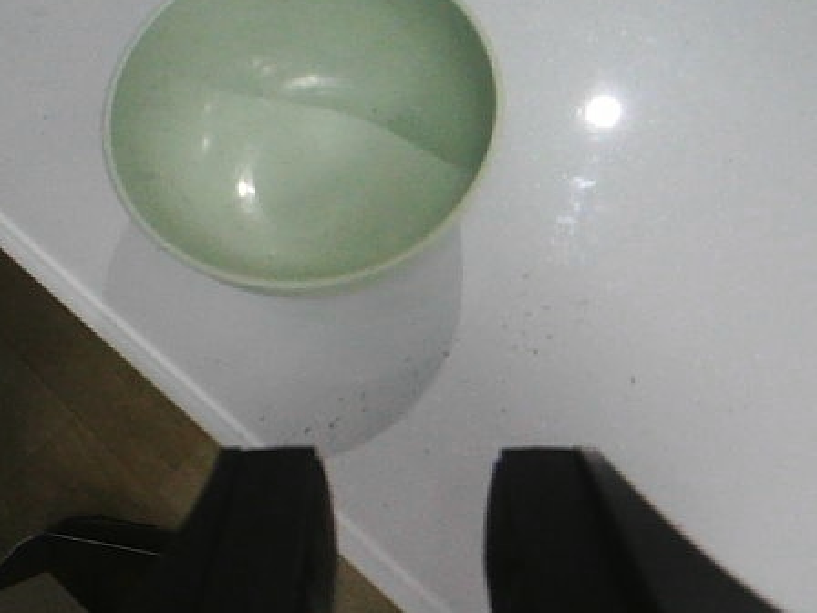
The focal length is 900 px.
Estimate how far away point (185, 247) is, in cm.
29.7
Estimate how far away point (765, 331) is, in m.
0.32
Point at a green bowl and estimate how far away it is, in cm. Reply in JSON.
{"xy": [303, 104], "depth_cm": 35.8}
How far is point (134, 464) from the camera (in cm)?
113.4
